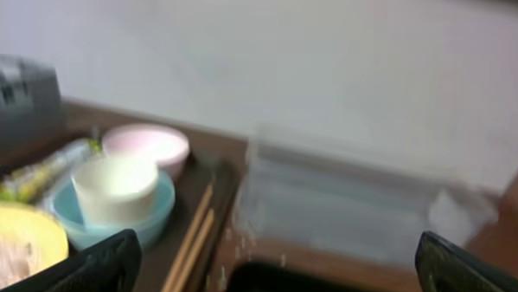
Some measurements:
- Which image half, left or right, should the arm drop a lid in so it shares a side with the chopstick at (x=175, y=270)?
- Left
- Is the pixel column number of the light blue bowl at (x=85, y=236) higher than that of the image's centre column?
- No
